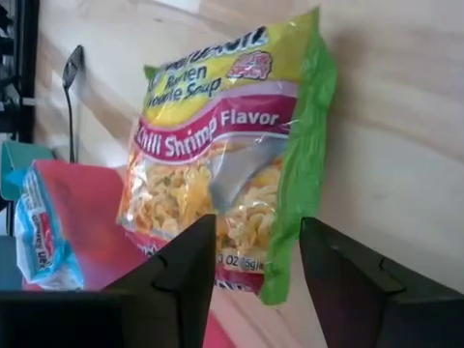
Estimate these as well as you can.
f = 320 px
The side-to-side move that centers the gripper on the packet at 226,158 is 0.012 m left.
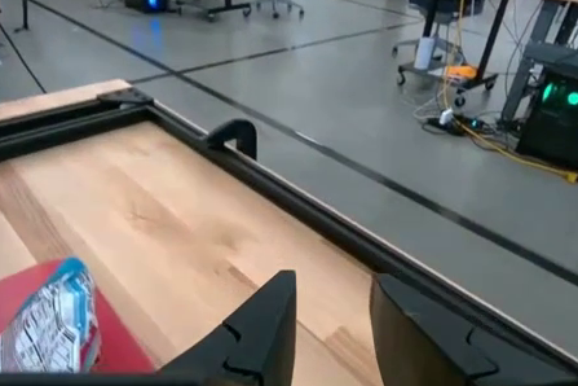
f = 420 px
The side-to-side move that centers the gripper on the red ramen packet is 0.142 m left.
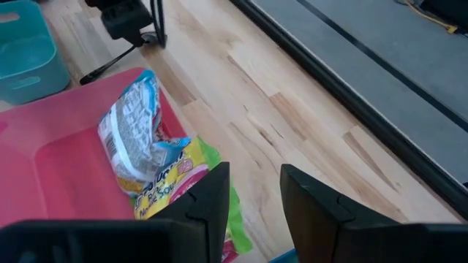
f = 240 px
The side-to-side move that centers the gripper on the pink tray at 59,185 is 0.224 m left.
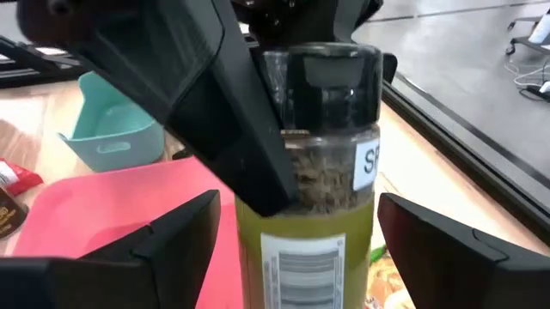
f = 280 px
The side-to-side move that centers the gripper on the pink tray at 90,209 is 0.181 m left.
